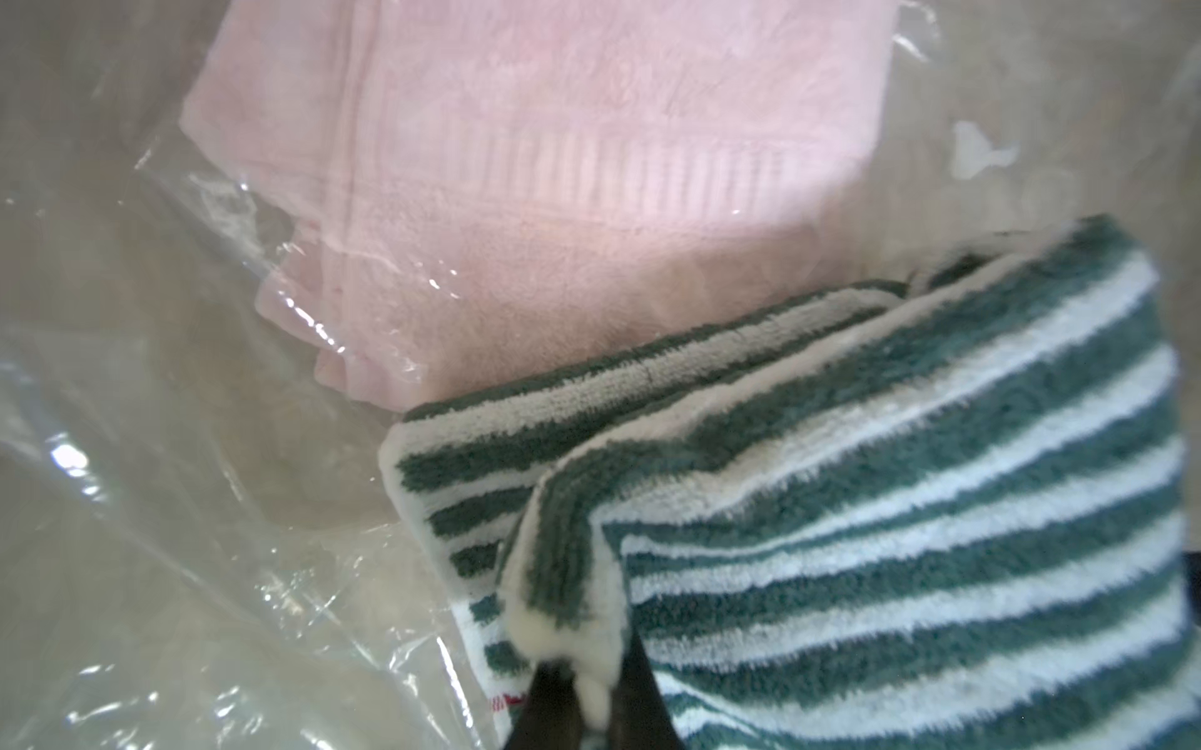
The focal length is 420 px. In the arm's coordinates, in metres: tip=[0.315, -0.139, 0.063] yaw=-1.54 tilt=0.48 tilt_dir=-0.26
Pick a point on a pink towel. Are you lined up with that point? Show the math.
Pink towel: at (560, 180)
Where the gripper would land: (575, 521)
Gap right in the image ≈ -0.007 m
Gap up in the image ≈ 0.098 m
Image right, in the arm's axes = (cos(yaw), sin(yaw)) = (cos(-1.54), sin(-1.54)) = (0.031, -1.000)
Image up, in the arm's axes = (-sin(yaw), cos(yaw)) = (1.000, 0.031)
Move = gap right × image right + gap up × image up = -0.007 × (0.031, -1.000) + 0.098 × (1.000, 0.031) = (0.098, 0.010) m
Goal = tip + move = (0.315, -0.139) + (0.098, 0.010) = (0.413, -0.129) m
Distance to move = √(0.098² + 0.010²) = 0.099 m
Lined up (within 0.02 m)? 0.099 ≥ 0.02, so no
